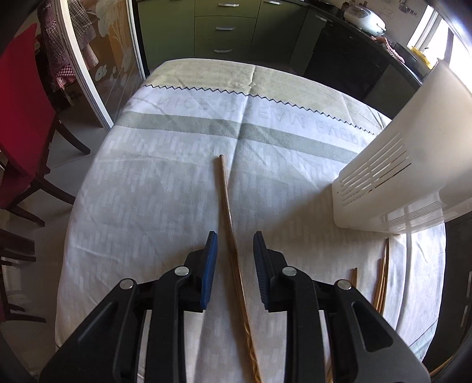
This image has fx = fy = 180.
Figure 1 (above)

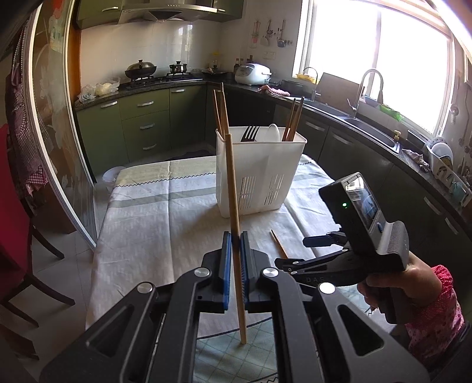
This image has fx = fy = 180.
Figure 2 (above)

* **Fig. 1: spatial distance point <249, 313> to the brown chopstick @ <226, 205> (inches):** 3.5
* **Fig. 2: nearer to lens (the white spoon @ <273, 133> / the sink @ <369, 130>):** white spoon
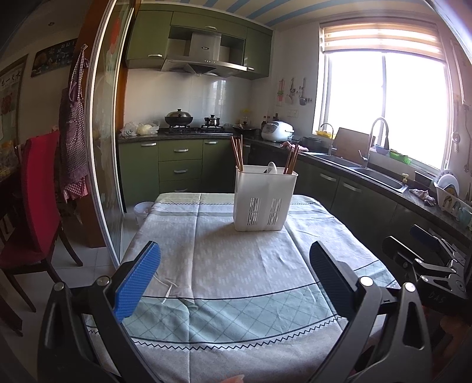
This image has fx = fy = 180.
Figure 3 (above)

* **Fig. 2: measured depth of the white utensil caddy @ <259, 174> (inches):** 11.5
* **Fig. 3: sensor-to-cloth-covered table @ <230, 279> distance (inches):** 12.2
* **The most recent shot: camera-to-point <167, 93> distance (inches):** 74.3
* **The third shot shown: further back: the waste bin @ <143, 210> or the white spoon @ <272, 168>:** waste bin
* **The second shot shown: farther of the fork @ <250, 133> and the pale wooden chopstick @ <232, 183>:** fork
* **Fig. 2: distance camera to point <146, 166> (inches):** 18.1
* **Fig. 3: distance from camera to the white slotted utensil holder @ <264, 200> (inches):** 16.8
